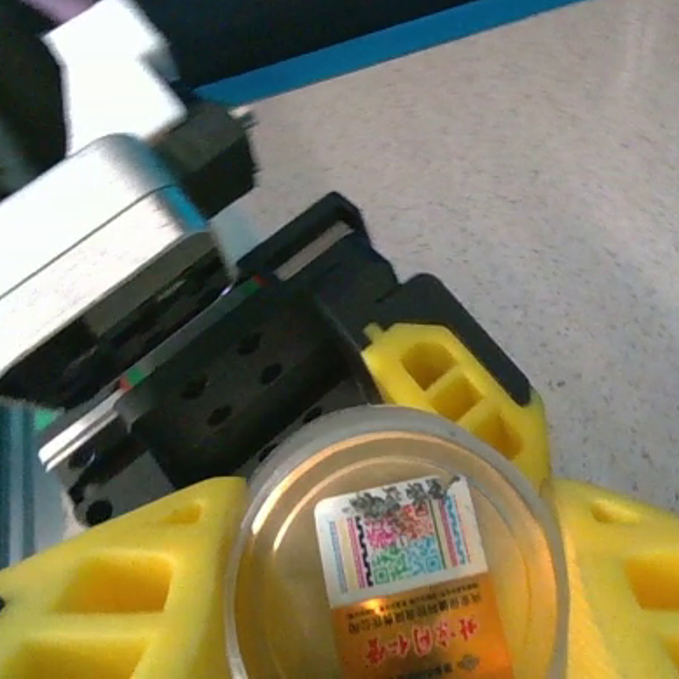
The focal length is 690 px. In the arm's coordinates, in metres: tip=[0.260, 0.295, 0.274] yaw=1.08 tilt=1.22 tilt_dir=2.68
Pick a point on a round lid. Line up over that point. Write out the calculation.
Round lid: at (398, 552)
Where the gripper would land: (398, 520)
Error right in the image ≈ 0.002 m
Error up in the image ≈ -0.012 m
Image right, in the arm's axes = (cos(yaw), sin(yaw)) = (cos(1.08), sin(1.08)) = (0.471, 0.882)
Image up, in the arm's axes = (-sin(yaw), cos(yaw)) = (-0.882, 0.471)
Move = error right * image right + error up * image up = 0.002 * (0.471, 0.882) + (-0.012) * (-0.882, 0.471) = (0.012, -0.004) m
Goal = tip + move = (0.260, 0.295) + (0.012, -0.004) = (0.272, 0.291) m
Distance to move = sqrt(0.012^2 + (-0.004)^2) = 0.013 m
Lined up before the move (within 0.02 m)? 0.013 < 0.02, so yes
